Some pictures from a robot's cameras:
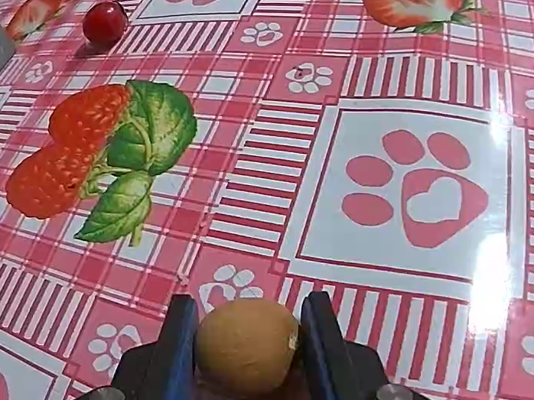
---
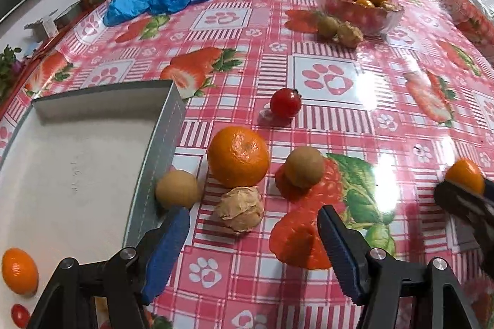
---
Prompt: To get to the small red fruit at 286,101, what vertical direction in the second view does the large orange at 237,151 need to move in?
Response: up

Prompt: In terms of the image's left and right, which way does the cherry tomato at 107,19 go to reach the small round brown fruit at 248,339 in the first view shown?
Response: right

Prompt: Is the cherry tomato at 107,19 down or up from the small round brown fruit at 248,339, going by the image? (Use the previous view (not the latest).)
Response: up

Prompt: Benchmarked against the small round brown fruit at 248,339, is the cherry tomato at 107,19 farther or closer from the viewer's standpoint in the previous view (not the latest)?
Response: farther

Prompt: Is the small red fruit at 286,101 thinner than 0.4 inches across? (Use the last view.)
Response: no

